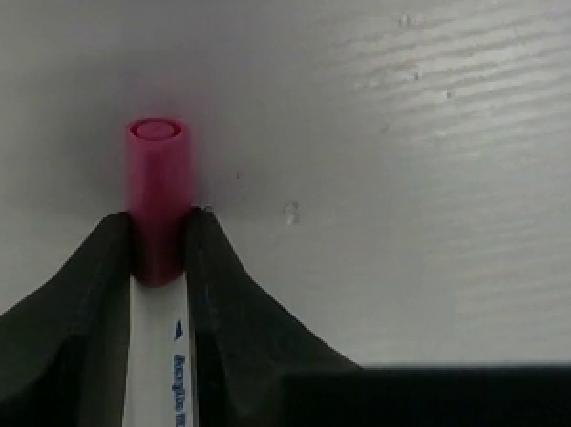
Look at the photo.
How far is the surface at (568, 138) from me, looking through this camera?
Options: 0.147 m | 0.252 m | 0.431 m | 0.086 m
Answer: 0.147 m
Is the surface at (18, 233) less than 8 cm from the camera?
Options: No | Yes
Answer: No
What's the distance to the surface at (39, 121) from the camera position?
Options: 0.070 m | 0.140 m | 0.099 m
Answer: 0.140 m
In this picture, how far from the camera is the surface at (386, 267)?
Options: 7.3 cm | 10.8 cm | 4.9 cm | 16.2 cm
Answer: 16.2 cm
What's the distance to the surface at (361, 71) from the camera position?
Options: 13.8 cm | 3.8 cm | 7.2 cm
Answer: 13.8 cm
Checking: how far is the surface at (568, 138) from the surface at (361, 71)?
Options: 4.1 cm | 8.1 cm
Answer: 4.1 cm
